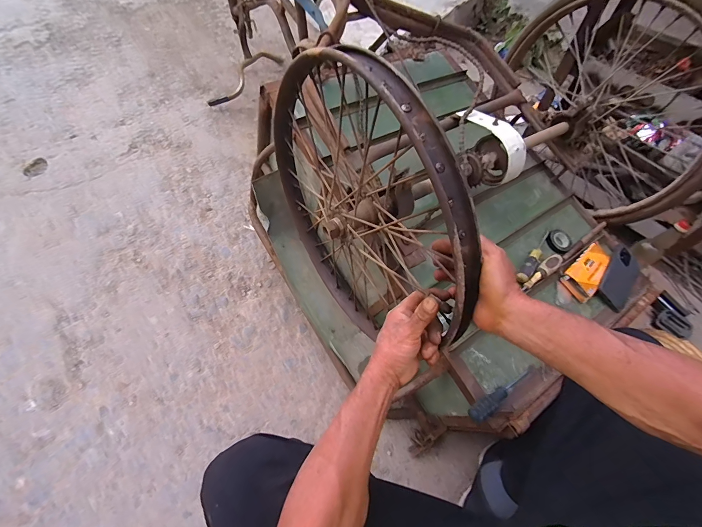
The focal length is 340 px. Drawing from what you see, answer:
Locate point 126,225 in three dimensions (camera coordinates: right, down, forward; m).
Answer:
(-0.762, -0.129, 1.157)

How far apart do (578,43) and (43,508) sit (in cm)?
161.9

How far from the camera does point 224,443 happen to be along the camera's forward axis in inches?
32.15

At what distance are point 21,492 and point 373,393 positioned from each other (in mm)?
870

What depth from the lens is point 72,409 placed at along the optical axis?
83.3 cm

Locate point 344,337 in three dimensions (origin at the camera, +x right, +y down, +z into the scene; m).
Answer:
(-0.015, 0.189, 0.865)

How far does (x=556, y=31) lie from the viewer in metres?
1.848

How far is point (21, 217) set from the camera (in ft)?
3.814

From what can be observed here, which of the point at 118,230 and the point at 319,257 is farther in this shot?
the point at 118,230

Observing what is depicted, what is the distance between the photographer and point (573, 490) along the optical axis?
1.754 feet

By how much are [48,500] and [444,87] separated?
55.91 inches

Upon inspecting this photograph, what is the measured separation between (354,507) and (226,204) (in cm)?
110.5

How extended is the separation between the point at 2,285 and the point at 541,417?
1469 mm

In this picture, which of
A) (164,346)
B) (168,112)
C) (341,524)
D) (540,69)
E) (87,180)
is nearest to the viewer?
(341,524)

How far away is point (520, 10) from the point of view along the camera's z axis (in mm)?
2012

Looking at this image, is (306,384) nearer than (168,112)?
Yes

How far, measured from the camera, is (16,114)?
4.836 ft

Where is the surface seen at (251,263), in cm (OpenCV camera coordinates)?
(-32.6, -0.1, 111.2)

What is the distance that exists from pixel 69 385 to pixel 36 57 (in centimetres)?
184.6

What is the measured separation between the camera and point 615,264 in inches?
34.17

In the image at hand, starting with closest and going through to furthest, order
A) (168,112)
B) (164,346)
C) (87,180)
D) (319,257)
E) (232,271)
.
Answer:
(319,257), (164,346), (232,271), (87,180), (168,112)

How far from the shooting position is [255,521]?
1.277 feet

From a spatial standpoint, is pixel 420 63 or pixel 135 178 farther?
pixel 135 178
